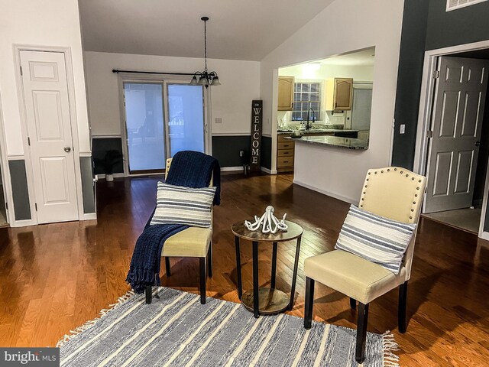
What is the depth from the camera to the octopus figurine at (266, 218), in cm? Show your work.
Edges: (244, 225), (287, 225)
Actual span parallel to the image plane ≈ 28.4 cm
Apparent span = 287 − 244 = 43 px
Focal length ≈ 350 px
Depth = focal length × actual span / apparent span = 350 × 28.4 / 43 = 231.2 cm
